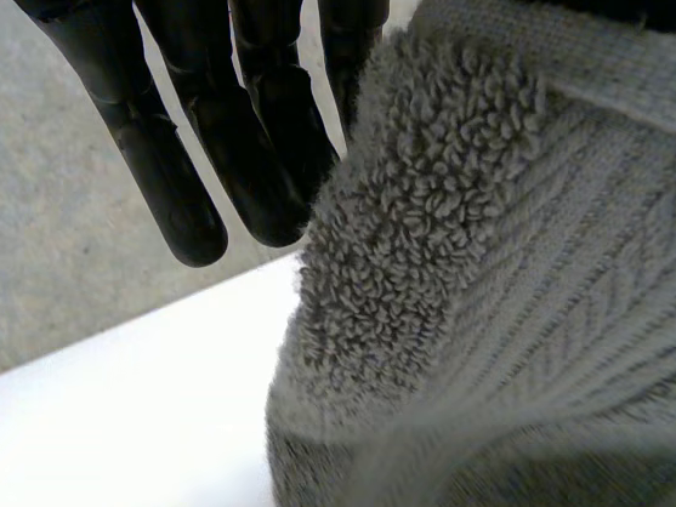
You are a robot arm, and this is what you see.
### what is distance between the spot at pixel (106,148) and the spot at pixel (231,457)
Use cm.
I'd say 40.7 centimetres.

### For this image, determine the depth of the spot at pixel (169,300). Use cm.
The camera is 61.6 centimetres from the spot at pixel (169,300).

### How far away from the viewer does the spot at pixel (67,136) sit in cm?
I'd say 53.9 centimetres.

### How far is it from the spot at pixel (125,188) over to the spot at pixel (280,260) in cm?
approx 22.1 centimetres

